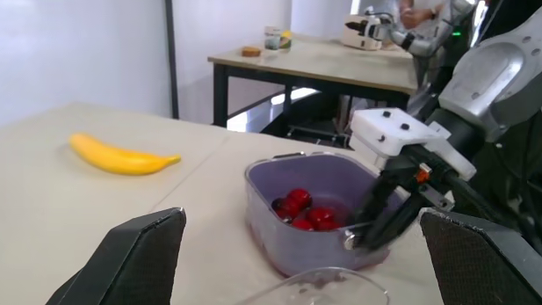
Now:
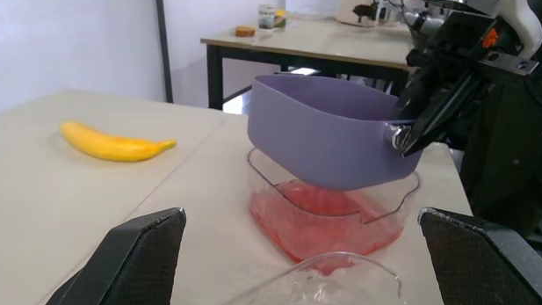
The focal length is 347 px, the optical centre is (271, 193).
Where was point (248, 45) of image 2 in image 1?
[254, 65]
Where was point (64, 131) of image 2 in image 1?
[74, 143]
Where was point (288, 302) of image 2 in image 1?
out of view
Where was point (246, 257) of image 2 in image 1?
[243, 269]
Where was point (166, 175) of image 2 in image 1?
[170, 188]
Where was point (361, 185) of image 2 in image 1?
moved
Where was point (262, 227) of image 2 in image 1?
[260, 241]
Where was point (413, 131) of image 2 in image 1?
moved
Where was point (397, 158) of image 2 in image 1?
moved
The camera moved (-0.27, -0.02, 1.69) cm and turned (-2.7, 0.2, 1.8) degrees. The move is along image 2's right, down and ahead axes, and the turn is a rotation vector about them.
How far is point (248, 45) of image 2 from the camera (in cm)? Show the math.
Match in image 1: (254, 65)
Lens distortion: small
Corrected for the turn = (254, 65) rotated by (2.7, -0.2, -1.8) degrees = (248, 47)
Shift in y = 47 - 45 = 2 px, too small to triangulate
Estimated depth: about 122.7 cm
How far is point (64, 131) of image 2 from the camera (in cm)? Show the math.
Match in image 1: (74, 143)
Lens distortion: small
Corrected for the turn = (74, 143) rotated by (2.7, -0.2, -1.8) degrees = (69, 132)
Shift in x = 69 - 64 = 5 px, too small to triangulate
Estimated depth: about 51.7 cm
